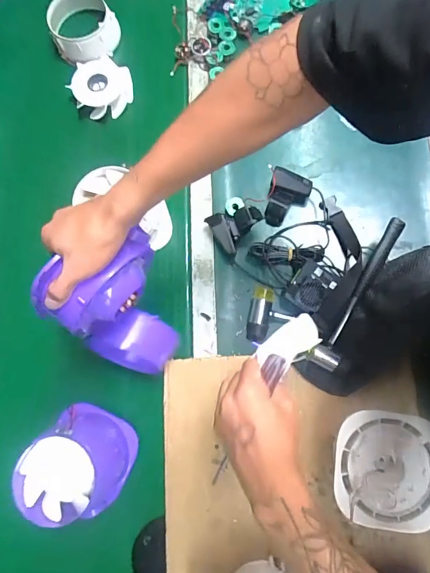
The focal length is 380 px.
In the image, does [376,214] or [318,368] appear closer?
[318,368]

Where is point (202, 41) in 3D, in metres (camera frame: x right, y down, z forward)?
(-0.021, -0.457, 0.690)

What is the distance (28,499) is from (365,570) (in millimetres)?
457

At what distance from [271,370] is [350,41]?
10.79 inches

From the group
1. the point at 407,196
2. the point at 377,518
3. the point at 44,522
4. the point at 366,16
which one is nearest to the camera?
the point at 366,16

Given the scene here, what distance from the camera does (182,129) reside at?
306mm

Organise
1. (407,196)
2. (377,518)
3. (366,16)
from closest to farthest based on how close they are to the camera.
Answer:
1. (366,16)
2. (377,518)
3. (407,196)

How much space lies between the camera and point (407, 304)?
53.8 centimetres

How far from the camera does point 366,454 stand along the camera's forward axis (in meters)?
0.511

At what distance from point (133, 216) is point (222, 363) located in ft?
1.095

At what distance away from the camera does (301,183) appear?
0.621 metres

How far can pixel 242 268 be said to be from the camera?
2.121 ft

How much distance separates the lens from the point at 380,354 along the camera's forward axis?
554 mm

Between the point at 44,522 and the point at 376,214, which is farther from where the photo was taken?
the point at 376,214

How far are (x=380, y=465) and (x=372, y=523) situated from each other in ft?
0.228

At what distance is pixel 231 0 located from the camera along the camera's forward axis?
70.3cm

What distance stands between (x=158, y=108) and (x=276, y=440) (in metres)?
0.711

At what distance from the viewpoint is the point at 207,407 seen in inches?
24.31

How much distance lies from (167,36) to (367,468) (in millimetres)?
839

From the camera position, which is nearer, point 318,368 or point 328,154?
point 318,368

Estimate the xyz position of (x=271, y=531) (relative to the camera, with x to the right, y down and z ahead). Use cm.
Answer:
(4.8, 19.6, 31.0)

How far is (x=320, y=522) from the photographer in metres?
0.296

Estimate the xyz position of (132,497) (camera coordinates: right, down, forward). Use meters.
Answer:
(-0.206, 0.546, 1.037)
